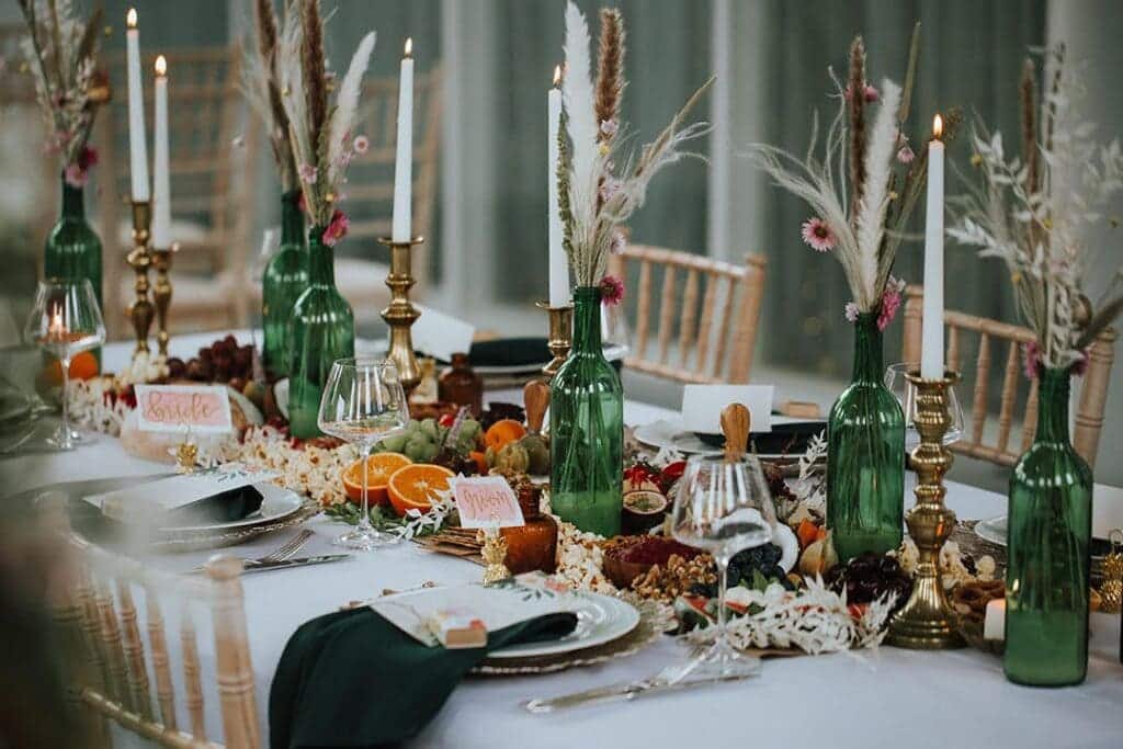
The wine glass @ column 722, row 531 — depth? From the viewpoint of this photo, the wine glass @ column 722, row 531 is 208 centimeters away.
The brass candlestick holder @ column 929, row 525 — depth? From the viewpoint of this photo, the brass candlestick holder @ column 929, row 525 is 218 centimeters away.
The green glass bottle @ column 1047, row 551 — depth? From the viewpoint of this photo, the green glass bottle @ column 1047, row 551 is 205 centimeters away.
The silver knife @ column 627, row 692 — depth? From the viewpoint of this photo, the silver knife @ column 627, row 692 is 205 centimeters away.
The charger plate @ column 589, row 655 — depth? From the viewpoint of this photo, the charger plate @ column 589, row 655 is 213 centimeters away.
The white taper candle @ column 933, row 263 — depth? From the viewpoint of this photo, the white taper candle @ column 933, row 263 is 220 centimeters away.
Can you tell how far the spot at pixel column 575, row 122 is from the camera? The camera sees the spot at pixel column 575, row 122 at a depth of 252 centimeters.
What's the z-distance of the spot at pixel column 346, row 395 from the camera? From where the picture was taken, the spot at pixel column 346, row 395 is about 261 centimeters away.
